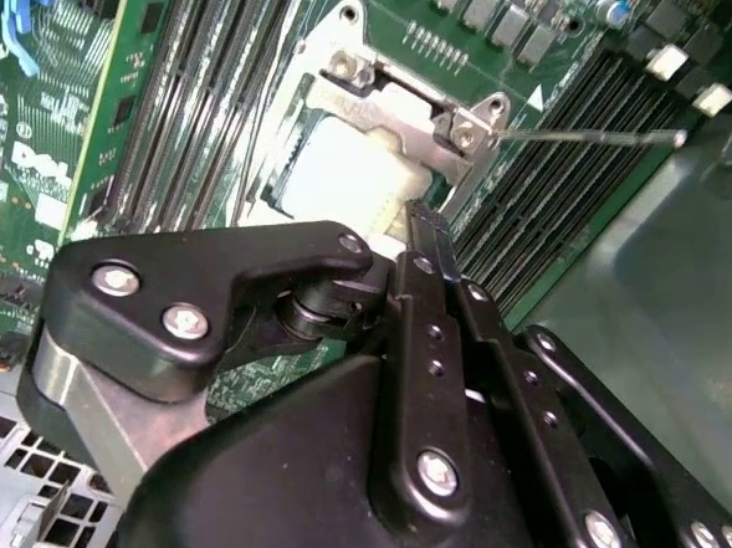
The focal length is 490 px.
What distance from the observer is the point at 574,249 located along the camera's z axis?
0.620 ft

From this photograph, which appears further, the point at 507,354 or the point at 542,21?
the point at 542,21

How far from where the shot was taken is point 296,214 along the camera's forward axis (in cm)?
17.6

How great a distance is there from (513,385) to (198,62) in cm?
13.5

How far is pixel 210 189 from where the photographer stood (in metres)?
0.178

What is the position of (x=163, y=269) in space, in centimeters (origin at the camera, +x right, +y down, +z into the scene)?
(-3.2, -0.1, 7.9)

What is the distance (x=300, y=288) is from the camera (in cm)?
10.8

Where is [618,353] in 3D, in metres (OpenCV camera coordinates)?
(0.083, 0.026, 0.159)

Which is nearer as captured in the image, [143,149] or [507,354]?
[507,354]

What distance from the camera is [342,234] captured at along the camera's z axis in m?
0.119

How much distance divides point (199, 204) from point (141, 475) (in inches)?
5.20

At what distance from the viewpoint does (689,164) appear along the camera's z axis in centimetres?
16.6

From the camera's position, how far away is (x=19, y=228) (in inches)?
7.54

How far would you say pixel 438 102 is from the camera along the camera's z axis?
0.518 ft

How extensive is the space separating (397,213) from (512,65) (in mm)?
61

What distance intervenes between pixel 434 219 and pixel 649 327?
0.250ft

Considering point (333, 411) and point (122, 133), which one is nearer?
point (333, 411)

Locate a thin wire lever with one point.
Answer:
(589, 132)
